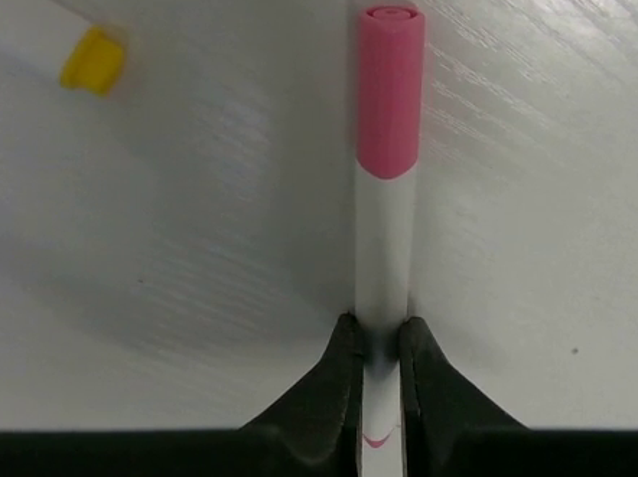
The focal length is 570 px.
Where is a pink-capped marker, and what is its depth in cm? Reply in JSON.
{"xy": [391, 29], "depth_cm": 10.0}
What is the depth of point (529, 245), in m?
0.138
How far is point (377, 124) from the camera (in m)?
0.111
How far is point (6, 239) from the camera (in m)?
0.128
